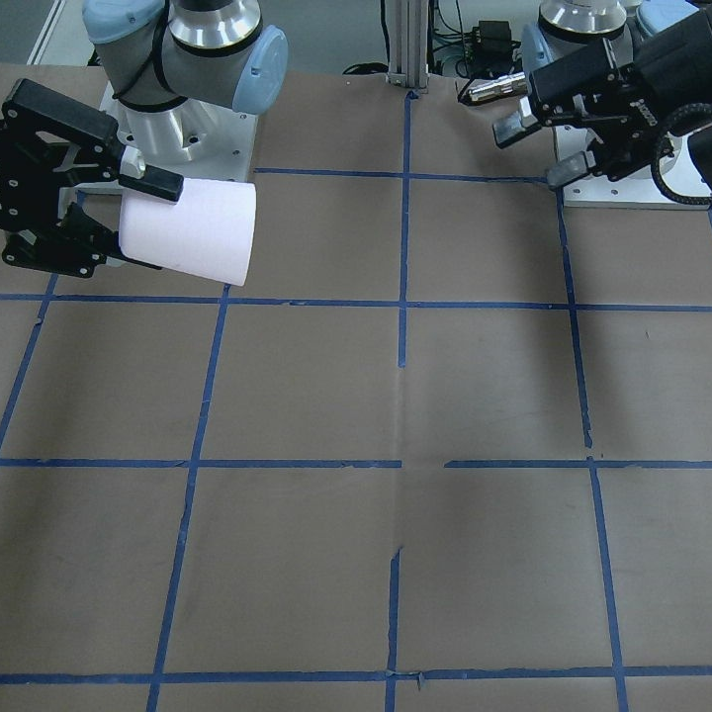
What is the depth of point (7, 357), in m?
0.902
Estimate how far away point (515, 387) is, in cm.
90.8
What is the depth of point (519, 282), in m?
0.996
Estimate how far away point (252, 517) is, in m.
0.809
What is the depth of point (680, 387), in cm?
92.3
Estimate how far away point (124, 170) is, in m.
0.446
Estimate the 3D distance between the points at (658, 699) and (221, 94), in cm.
90.9
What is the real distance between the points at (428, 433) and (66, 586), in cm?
44.1
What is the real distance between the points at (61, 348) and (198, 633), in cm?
42.7
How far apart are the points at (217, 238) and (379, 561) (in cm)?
45.6
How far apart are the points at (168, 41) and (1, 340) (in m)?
0.448
